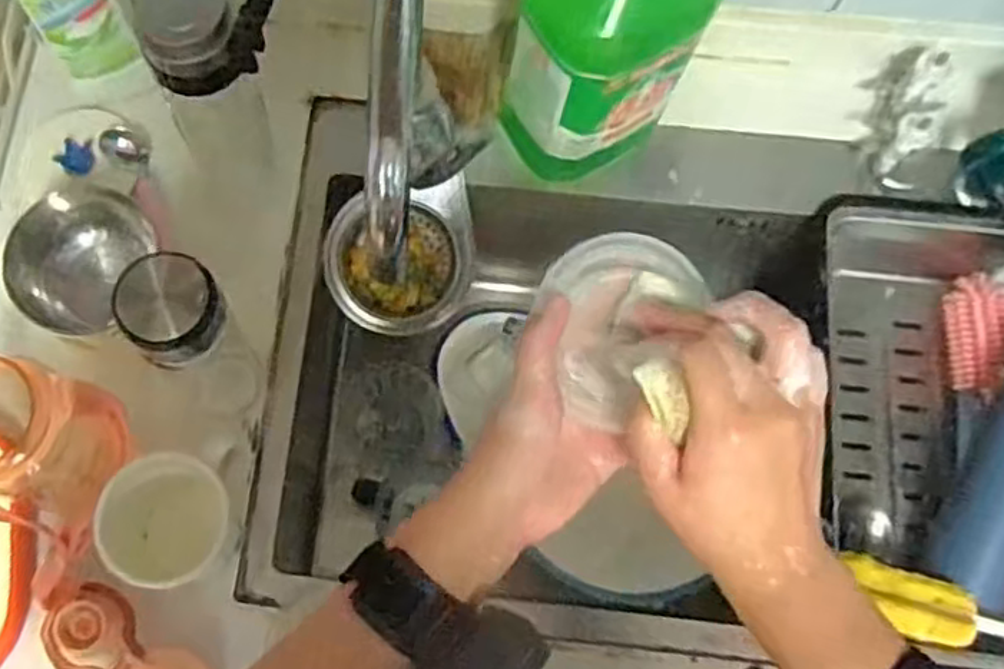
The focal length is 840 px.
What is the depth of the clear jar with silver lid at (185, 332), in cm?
58.0
